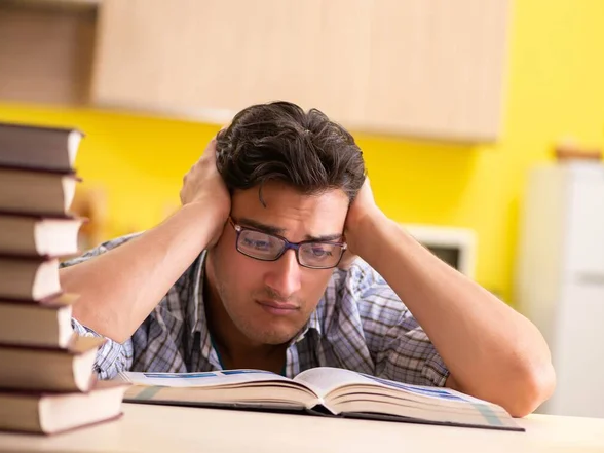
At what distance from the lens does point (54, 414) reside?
2.62 feet

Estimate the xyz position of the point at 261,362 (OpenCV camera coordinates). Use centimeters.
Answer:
(-8, 27, 175)

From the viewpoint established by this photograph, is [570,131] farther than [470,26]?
Yes

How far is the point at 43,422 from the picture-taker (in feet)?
2.57

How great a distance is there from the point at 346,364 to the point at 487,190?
8.64 ft

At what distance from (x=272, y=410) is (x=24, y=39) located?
2597 millimetres

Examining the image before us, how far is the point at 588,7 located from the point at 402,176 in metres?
1.21

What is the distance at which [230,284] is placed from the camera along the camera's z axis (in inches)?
63.8

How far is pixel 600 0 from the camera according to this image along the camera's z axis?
422 cm

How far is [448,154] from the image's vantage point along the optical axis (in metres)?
4.10

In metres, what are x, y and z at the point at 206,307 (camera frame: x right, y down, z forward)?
(-0.19, 0.16, 1.77)

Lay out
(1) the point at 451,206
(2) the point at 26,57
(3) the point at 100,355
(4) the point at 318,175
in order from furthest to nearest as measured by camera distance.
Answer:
(1) the point at 451,206
(2) the point at 26,57
(4) the point at 318,175
(3) the point at 100,355

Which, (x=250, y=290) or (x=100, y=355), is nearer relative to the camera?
(x=100, y=355)

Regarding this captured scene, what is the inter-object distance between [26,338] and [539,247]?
3350 millimetres

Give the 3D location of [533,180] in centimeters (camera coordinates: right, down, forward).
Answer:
(104, -21, 399)

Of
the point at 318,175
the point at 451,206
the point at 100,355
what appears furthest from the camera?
the point at 451,206

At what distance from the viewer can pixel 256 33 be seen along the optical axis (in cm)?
339

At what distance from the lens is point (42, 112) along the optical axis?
3.75m

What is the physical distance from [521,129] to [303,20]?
4.26 ft

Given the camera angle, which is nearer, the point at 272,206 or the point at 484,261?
the point at 272,206

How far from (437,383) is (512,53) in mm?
2963

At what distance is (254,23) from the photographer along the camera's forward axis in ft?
11.1

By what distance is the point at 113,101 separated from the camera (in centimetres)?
333
